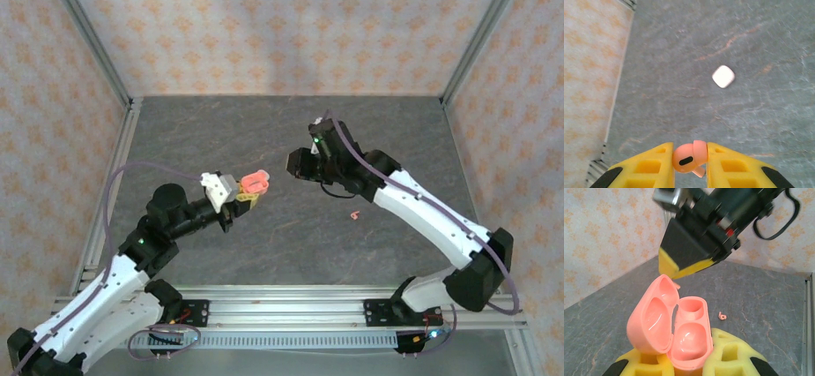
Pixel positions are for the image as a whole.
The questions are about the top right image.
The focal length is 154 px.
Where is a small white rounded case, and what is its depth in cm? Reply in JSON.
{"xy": [723, 76], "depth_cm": 34.4}
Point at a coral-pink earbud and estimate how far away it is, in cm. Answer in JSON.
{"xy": [690, 157], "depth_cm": 8.3}
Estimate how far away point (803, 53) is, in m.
0.28
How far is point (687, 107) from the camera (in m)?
0.41
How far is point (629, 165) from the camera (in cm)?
6.5
